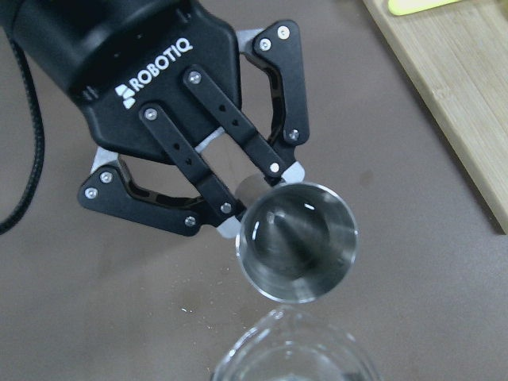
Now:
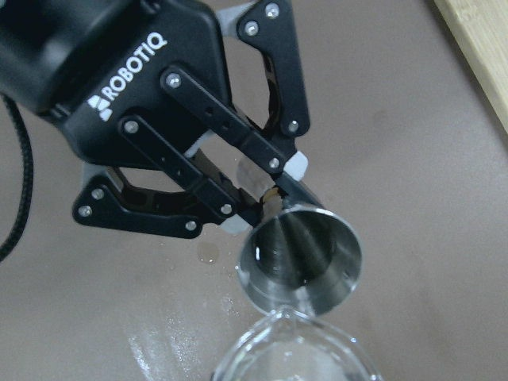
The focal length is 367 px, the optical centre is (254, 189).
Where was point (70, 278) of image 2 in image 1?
[41, 319]
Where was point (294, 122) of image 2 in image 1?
[295, 131]
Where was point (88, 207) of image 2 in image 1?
[95, 190]
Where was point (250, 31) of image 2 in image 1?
[263, 47]
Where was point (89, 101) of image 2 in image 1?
[116, 88]
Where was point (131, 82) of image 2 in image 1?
[156, 77]
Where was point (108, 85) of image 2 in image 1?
[136, 77]
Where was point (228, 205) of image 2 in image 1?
[229, 205]
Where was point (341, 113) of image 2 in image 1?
[331, 170]
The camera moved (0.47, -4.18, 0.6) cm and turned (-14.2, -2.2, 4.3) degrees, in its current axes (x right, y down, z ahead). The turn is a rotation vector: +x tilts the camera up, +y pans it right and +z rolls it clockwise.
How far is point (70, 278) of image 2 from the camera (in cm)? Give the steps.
Match in image 1: (41, 319)
Lens distortion: small
With the camera's turn undone = (41, 319) rotated by (14.2, 2.2, -4.3) degrees = (77, 235)
Parallax in y = 235 - 278 = -43 px
Pixels from centre = 235 - 189 = 46 px
Depth = (focal length * move down - pixels from centre * move ahead) / parallax = (367 * (-4.18) - 46 * 0.6) / (-43) = (-1534.06 - 27.6) / (-43) = -1561.66 / (-43) = 36.3 cm
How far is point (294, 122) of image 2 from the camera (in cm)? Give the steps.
Match in image 1: (295, 131)
Lens distortion: small
With the camera's turn undone = (295, 131) rotated by (14.2, 2.2, -4.3) degrees = (305, 28)
Parallax in y = 28 - 122 = -94 px
Pixels from centre = 28 - 189 = -161 px
Depth = (focal length * move down - pixels from centre * move ahead) / parallax = (367 * (-4.18) - (-161) * 0.6) / (-94) = (-1534.06 - (-96.6)) / (-94) = -1437.46 / (-94) = 15.3 cm
